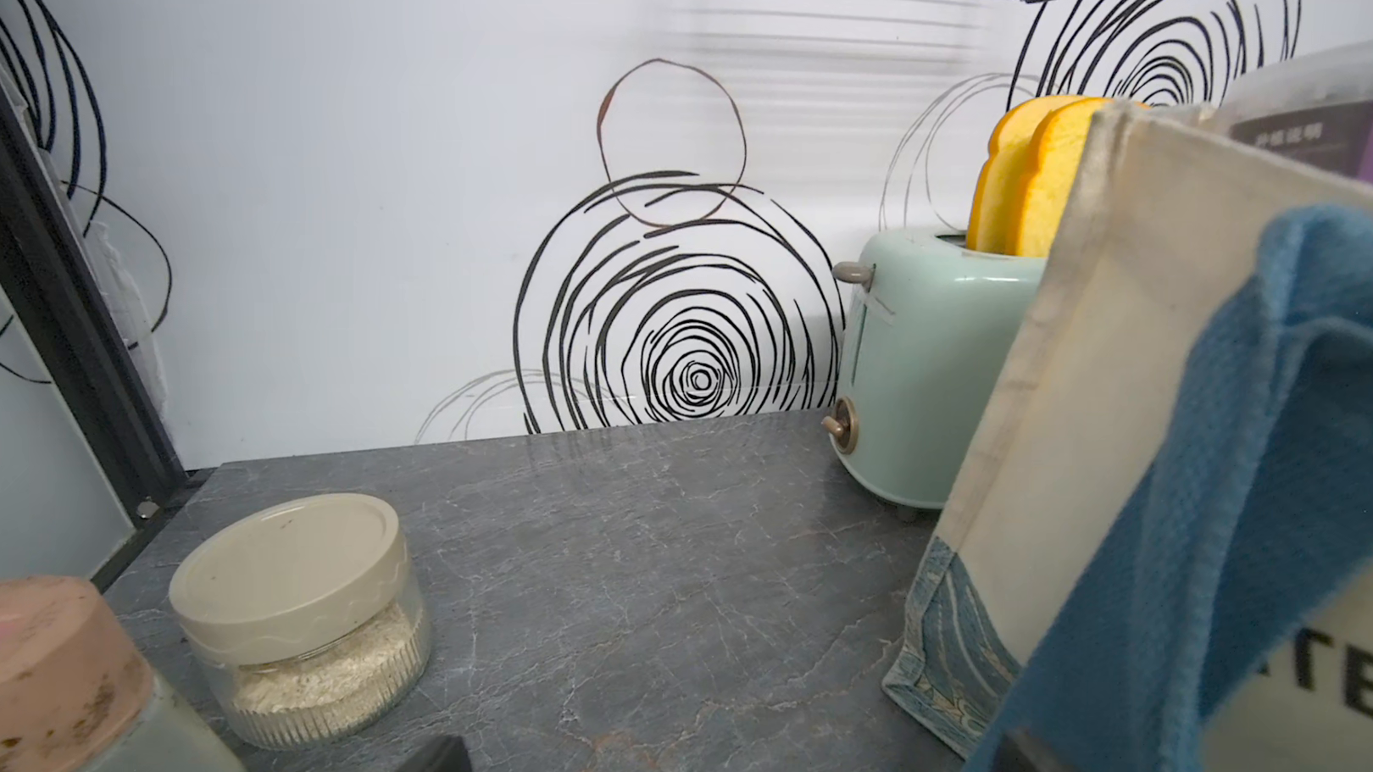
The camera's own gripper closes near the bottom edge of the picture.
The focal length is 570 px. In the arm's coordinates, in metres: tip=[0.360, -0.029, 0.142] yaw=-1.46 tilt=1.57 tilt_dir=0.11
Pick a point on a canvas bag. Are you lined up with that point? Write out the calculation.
Canvas bag: at (1083, 346)
Spot straight below the gripper: below the picture
Error right in the picture ≈ 0.104 m
Error up in the picture ≈ 0.098 m
Picture right, in the arm's axes = (cos(yaw), sin(yaw)) = (cos(-1.46), sin(-1.46)) = (0.111, -0.994)
Picture up, in the arm's axes = (-sin(yaw), cos(yaw)) = (0.994, 0.111)
Move = error right × picture right + error up × picture up = 0.104 × (0.111, -0.994) + 0.098 × (0.994, 0.111) = (0.109, -0.092) m
New position = tip + move = (0.360, -0.029) + (0.109, -0.092) = (0.469, -0.121) m
Length of the move = √(0.109² + (-0.092)²) = 0.143 m
Lined up (within 0.02 m)? 0.143 ≥ 0.02, so no
